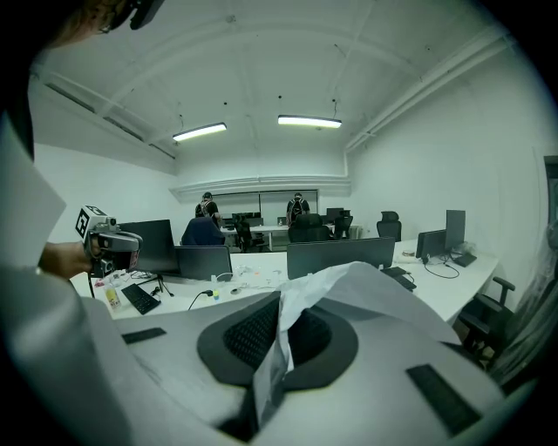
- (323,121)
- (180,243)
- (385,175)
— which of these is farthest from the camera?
(385,175)

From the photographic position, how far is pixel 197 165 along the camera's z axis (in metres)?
3.458

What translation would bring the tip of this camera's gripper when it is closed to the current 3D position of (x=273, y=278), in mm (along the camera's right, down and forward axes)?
(-43, 306, 764)

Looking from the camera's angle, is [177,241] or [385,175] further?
[177,241]

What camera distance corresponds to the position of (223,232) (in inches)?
126.39

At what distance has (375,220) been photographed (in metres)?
2.778

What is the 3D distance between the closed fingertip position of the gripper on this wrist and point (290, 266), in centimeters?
74.2

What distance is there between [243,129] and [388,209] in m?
3.969

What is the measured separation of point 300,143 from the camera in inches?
133.45

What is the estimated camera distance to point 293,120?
6.658ft

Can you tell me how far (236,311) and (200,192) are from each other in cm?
436.6

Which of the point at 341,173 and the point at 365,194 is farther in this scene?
the point at 341,173

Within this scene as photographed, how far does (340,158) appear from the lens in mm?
3473

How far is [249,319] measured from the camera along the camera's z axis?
0.214 ft

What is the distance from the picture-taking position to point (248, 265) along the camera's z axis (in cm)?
113.4

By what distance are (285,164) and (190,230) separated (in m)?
2.974

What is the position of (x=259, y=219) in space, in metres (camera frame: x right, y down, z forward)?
(-0.608, -0.203, 3.738)

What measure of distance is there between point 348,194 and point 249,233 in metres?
3.170

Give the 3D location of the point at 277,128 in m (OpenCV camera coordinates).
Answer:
(-0.076, -2.573, 2.997)

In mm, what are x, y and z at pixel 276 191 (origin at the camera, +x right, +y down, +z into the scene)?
(-115, -1075, 3957)

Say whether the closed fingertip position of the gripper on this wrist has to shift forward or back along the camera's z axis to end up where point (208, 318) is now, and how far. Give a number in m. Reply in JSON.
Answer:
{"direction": "back", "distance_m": 0.049}

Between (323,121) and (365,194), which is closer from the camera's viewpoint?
(323,121)

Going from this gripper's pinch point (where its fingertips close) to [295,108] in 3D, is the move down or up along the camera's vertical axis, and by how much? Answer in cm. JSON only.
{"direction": "up", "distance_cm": 263.5}

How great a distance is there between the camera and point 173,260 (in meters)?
0.682

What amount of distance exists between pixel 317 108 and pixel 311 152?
4.133ft

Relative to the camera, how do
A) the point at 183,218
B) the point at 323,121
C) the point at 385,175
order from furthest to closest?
the point at 183,218
the point at 385,175
the point at 323,121

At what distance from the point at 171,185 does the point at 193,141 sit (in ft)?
5.005
